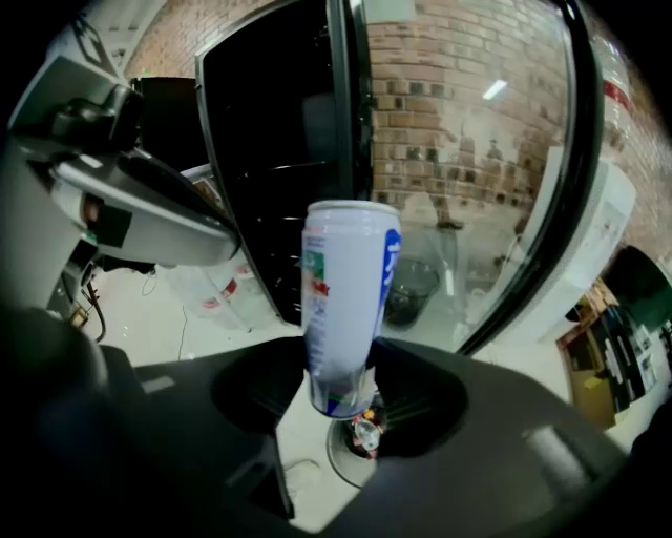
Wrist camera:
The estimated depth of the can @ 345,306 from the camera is 0.07 metres.
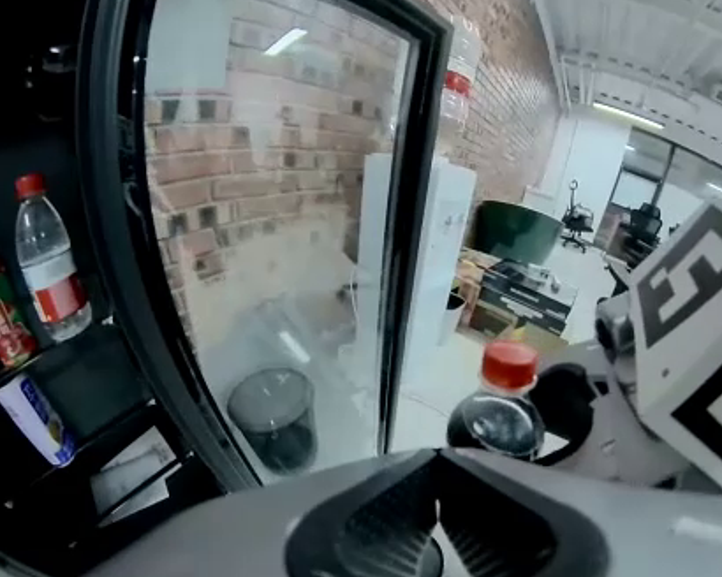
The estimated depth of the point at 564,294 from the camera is 1.04 metres.
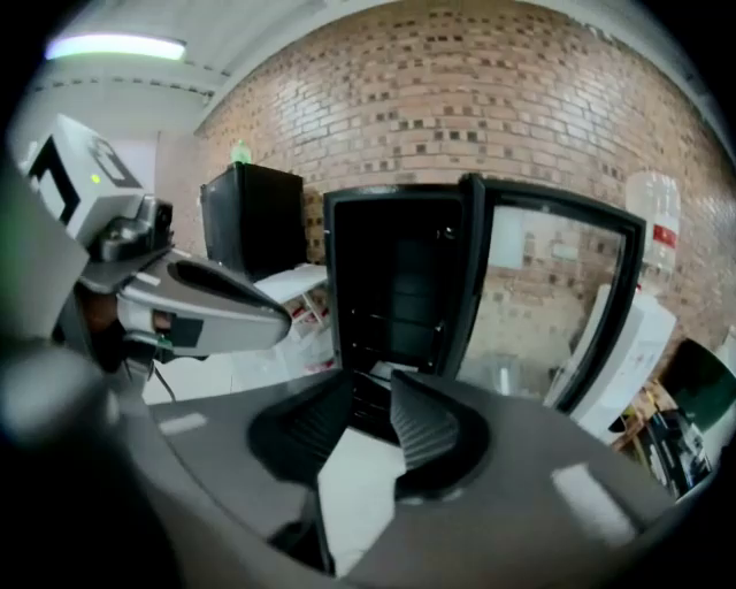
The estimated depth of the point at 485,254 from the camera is 0.28 metres.
